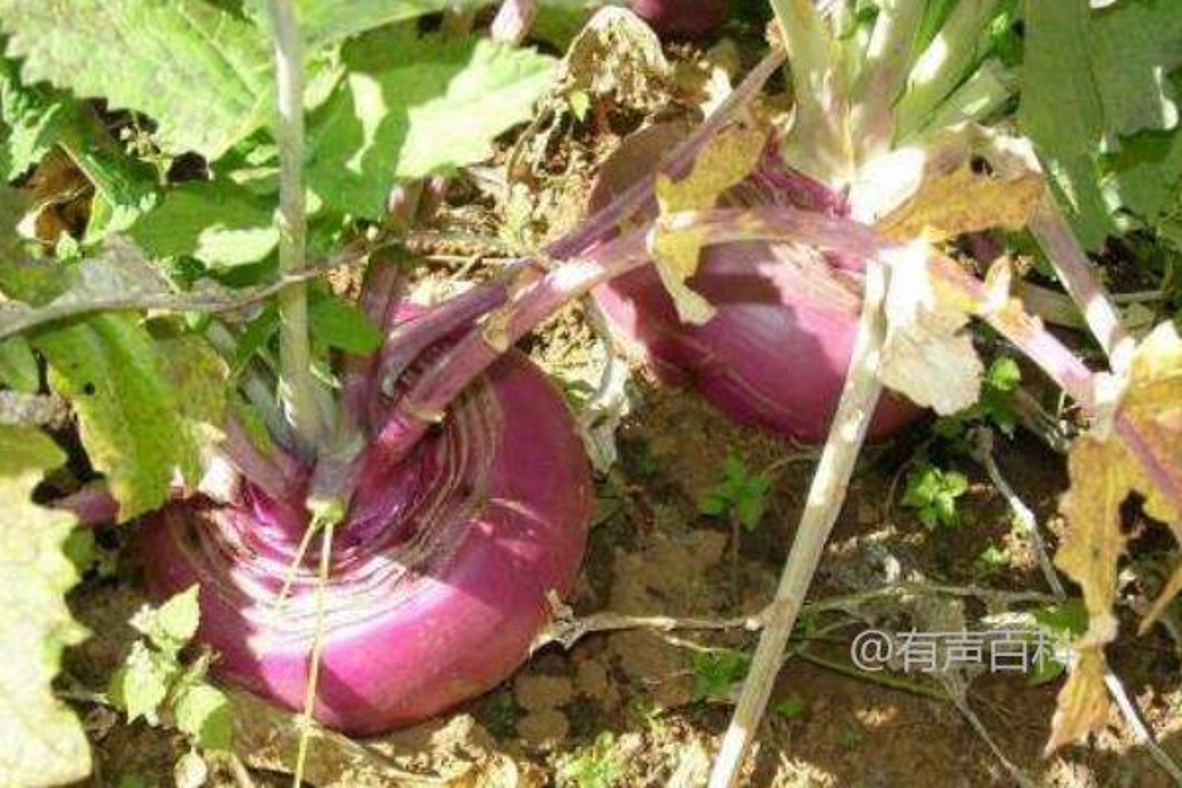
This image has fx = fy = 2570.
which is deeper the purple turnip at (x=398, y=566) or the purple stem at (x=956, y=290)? the purple turnip
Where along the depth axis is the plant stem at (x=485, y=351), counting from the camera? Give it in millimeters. ~712 mm
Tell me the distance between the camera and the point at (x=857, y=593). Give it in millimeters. ~825 mm
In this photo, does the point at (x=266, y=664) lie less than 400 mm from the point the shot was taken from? no
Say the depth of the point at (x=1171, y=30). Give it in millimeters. ~801 mm
